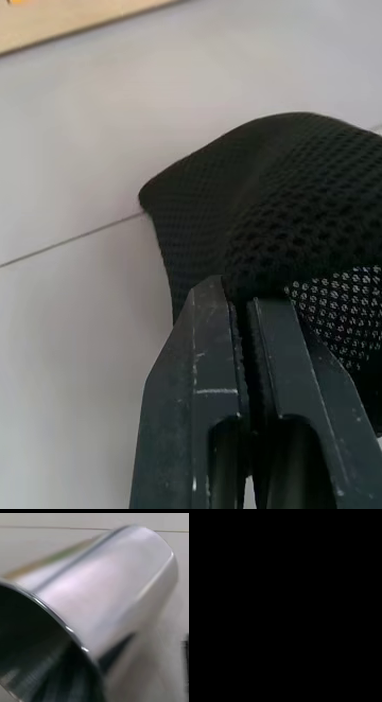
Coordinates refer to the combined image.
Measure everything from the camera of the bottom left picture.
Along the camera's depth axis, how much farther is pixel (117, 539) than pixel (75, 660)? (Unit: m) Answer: 0.042
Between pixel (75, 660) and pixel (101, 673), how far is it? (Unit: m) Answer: 0.009
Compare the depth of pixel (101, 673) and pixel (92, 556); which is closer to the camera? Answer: pixel (101, 673)
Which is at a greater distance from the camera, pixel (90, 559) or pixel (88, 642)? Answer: pixel (90, 559)
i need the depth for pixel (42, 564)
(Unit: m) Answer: 0.089
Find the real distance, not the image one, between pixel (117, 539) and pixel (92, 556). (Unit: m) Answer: 0.019
